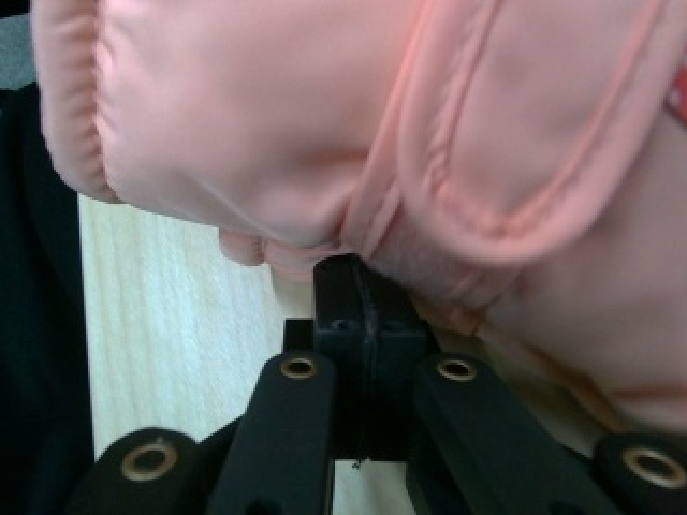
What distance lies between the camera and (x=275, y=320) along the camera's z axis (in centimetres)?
12.7

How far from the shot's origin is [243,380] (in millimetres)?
122

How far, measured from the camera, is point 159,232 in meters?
0.145

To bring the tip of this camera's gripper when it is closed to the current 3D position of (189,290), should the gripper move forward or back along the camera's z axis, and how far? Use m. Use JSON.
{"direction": "forward", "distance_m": 0.022}

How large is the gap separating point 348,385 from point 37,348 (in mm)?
228

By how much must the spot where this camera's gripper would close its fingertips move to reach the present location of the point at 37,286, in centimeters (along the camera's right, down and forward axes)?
(-16.6, 0.9, 12.8)

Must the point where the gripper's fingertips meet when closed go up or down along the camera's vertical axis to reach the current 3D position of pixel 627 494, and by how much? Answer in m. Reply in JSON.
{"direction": "down", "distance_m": 0.019}

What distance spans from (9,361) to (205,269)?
17.3cm

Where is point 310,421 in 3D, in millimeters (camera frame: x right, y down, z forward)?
(-4, 21, 58)

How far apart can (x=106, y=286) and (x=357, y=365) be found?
0.100 meters

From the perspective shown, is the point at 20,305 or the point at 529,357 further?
the point at 20,305

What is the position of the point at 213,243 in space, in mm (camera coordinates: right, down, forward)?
(-40, -4, 141)

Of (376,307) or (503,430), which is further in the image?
(376,307)

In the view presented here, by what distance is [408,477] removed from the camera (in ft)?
0.253

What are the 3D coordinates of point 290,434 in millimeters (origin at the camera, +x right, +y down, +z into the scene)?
(-6, 21, 56)

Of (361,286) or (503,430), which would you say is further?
(361,286)

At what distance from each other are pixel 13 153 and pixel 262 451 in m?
0.298

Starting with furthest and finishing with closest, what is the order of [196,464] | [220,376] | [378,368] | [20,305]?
1. [20,305]
2. [220,376]
3. [378,368]
4. [196,464]

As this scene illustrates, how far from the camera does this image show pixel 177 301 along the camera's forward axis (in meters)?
0.134

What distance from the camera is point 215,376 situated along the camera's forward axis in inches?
4.85

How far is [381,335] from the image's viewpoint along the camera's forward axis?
0.074 m

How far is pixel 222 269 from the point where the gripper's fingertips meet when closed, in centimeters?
4.3

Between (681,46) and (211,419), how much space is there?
0.120 meters

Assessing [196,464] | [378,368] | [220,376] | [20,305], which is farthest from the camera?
[20,305]

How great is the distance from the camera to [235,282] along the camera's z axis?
0.134 m

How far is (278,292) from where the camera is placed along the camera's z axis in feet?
0.429

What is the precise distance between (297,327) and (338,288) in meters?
0.011
